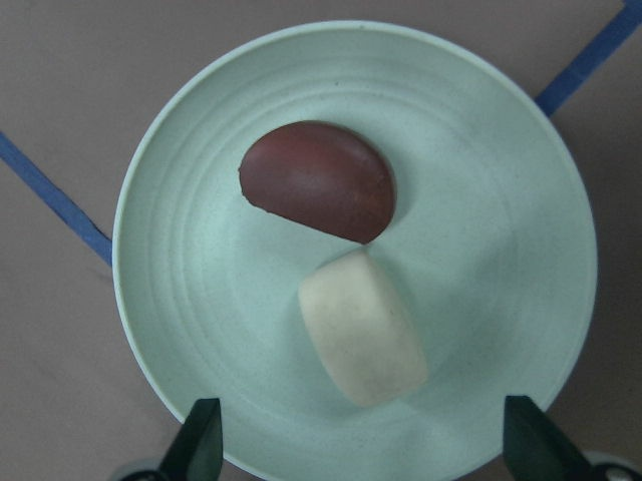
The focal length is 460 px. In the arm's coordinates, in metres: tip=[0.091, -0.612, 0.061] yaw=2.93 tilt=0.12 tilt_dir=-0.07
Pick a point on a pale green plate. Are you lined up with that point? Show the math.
Pale green plate: pixel (487, 248)
Where the gripper would land: (363, 371)
Error right in the image ≈ 0.054 m
Error up in the image ≈ 0.048 m
Image right, in the arm's axes = (cos(yaw), sin(yaw)) = (cos(2.93), sin(2.93)) = (-0.978, 0.210)
Image up, in the arm's axes = (-sin(yaw), cos(yaw)) = (-0.210, -0.978)
Move = error right * image right + error up * image up = 0.054 * (-0.978, 0.210) + 0.048 * (-0.210, -0.978) = (-0.063, -0.036) m
Goal = tip + move = (0.091, -0.612) + (-0.063, -0.036) = (0.028, -0.648) m
Distance to move = sqrt((-0.063)^2 + (-0.036)^2) = 0.073 m
Lined up (within 0.02 m)? 0.073 >= 0.02, so no
